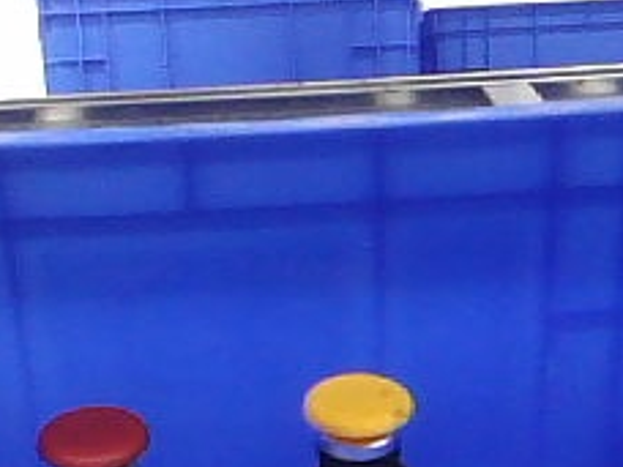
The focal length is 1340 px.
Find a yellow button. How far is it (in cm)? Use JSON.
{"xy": [362, 411], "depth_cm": 46.7}
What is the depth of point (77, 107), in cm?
118.0
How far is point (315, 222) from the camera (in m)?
0.50
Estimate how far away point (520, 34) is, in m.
1.90
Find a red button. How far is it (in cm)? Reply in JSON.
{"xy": [97, 449], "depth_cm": 45.8}
